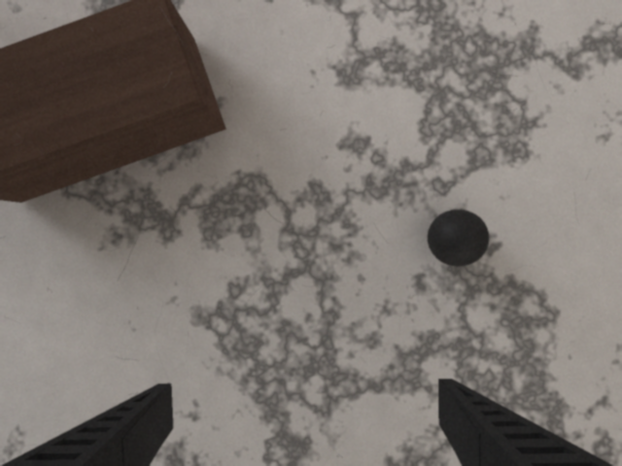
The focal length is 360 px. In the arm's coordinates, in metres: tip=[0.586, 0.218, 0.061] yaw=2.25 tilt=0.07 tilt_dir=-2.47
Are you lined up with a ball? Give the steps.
Ball: at (458, 238)
Spot straight below the gripper: (307, 363)
Gap right in the image ≈ 0.069 m
Gap up in the image ≈ 0.063 m
Image right, in the arm's axes = (cos(yaw), sin(yaw)) = (cos(2.25), sin(2.25)) = (-0.628, 0.778)
Image up, in the arm's axes = (-sin(yaw), cos(yaw)) = (-0.778, -0.628)
Move = gap right · image right + gap up · image up = 0.069 · (-0.628, 0.778) + 0.063 · (-0.778, -0.628) = (-0.092, 0.014) m
Target = tip + move = (0.586, 0.218) + (-0.092, 0.014) = (0.494, 0.232) m
Distance to move = √((-0.092)² + 0.014²) = 0.093 m
Lined up (within 0.02 m)? 0.093 ≥ 0.02, so no
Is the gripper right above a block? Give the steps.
Block: at (100, 97)
Spot straight below the gripper: (307, 363)
Gap right in the image ≈ -0.081 m
Gap up in the image ≈ 0.123 m
Image right, in the arm's axes = (cos(yaw), sin(yaw)) = (cos(2.25), sin(2.25)) = (-0.628, 0.778)
Image up, in the arm's axes = (-sin(yaw), cos(yaw)) = (-0.778, -0.628)
Move = gap right · image right + gap up · image up = -0.081 · (-0.628, 0.778) + 0.123 · (-0.778, -0.628) = (-0.045, -0.140) m
Target = tip + move = (0.586, 0.218) + (-0.045, -0.140) = (0.541, 0.078) m
Distance to move = √((-0.045)² + (-0.140)²) = 0.147 m
Lined up (within 0.02 m)? 0.147 ≥ 0.02, so no
